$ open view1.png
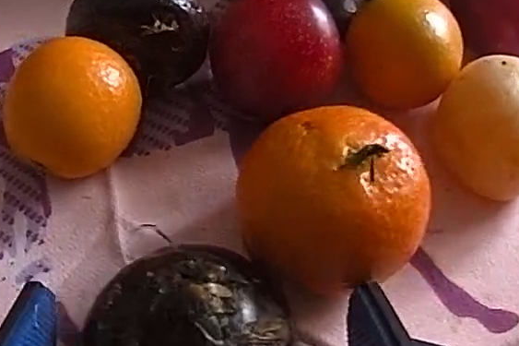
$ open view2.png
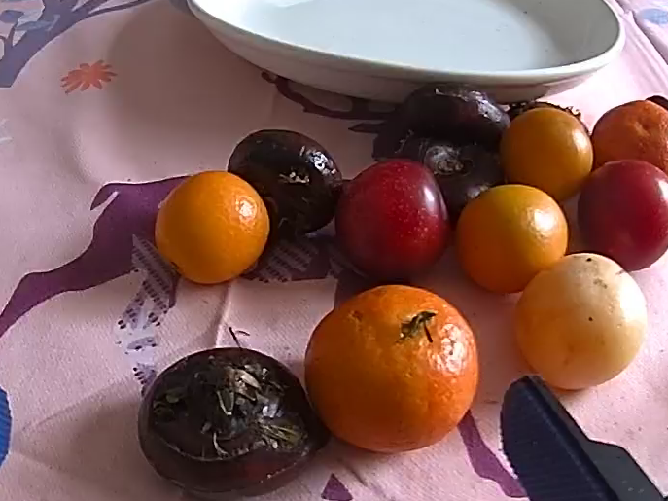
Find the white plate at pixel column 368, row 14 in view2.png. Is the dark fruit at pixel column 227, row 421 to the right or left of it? Left.
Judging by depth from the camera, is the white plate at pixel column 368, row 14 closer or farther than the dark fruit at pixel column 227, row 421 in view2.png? Farther.
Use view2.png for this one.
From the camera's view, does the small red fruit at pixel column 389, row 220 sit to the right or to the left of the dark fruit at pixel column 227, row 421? Right.
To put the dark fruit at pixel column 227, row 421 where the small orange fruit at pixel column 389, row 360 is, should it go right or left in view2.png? Right.
